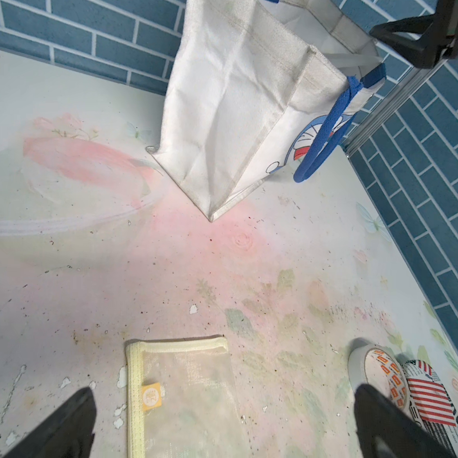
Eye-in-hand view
0.6 m forward along the gripper axis — would that still leave it short of the canvas bag at (255, 93)?
[A] No
[B] Yes
[A] No
Is my end effector aligned on the canvas bag at (255, 93) inside 0.04 m?
[A] No
[B] Yes
[A] No
